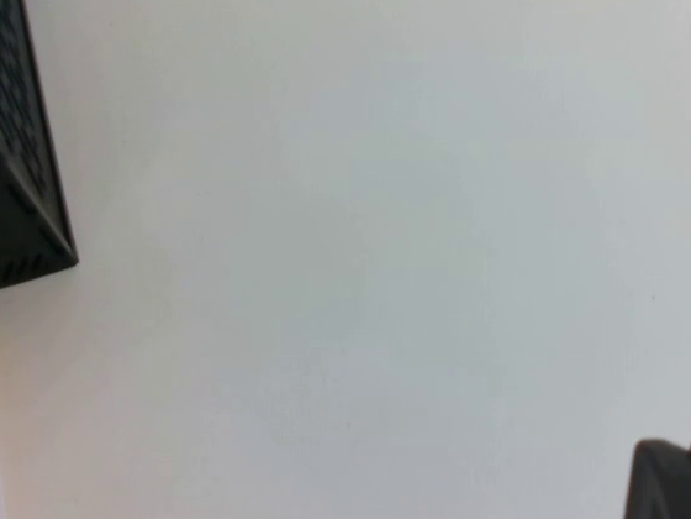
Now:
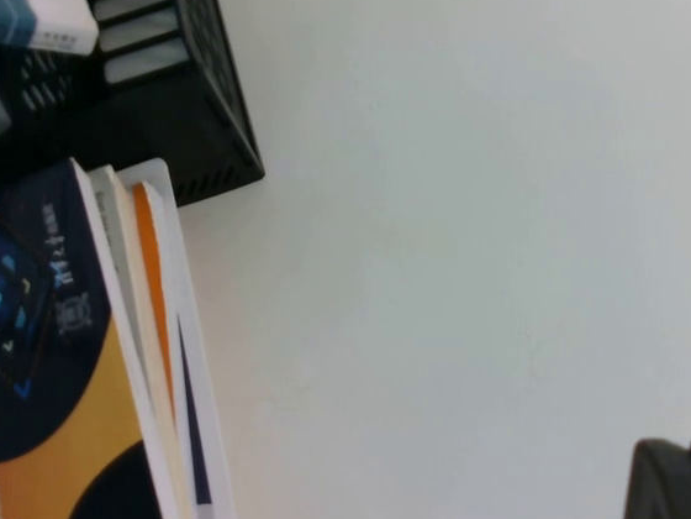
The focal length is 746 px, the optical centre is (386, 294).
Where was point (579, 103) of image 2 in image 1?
[395, 205]
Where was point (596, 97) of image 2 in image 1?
[411, 200]
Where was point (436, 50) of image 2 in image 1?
[262, 147]
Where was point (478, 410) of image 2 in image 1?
[290, 508]
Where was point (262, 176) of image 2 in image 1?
[75, 262]
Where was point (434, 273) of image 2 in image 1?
[252, 366]
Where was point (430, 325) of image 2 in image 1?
[245, 420]
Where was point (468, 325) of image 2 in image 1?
[284, 419]
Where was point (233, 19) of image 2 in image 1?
[55, 103]
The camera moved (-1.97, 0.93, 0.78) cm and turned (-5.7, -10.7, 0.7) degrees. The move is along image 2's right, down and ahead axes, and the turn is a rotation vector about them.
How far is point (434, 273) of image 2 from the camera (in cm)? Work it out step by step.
Match in image 1: (252, 366)
Lens distortion: small
Without the rotation = (252, 366) rotated by (5.7, 10.7, -0.7) degrees = (394, 292)
Shift in x = 394 - 434 = -40 px
Pixels from centre = 394 - 386 = 8 px
Depth = (focal length * move right - pixels from centre * move ahead) / shift = (746 * (-1.97) - 8 * 0.78) / (-40) = (-1469.62 - 6.24) / (-40) = -1475.86 / (-40) = 36.9 cm
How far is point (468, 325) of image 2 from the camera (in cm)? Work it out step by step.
Match in image 1: (284, 419)
Lens distortion: small
Without the rotation = (284, 419) rotated by (5.7, 10.7, -0.7) degrees = (426, 343)
Shift in x = 426 - 468 = -42 px
Pixels from centre = 426 - 386 = 40 px
Depth = (focal length * move right - pixels from centre * move ahead) / shift = (746 * (-1.97) - 40 * 0.78) / (-42) = (-1469.62 - 31.2) / (-42) = -1500.82 / (-42) = 35.7 cm
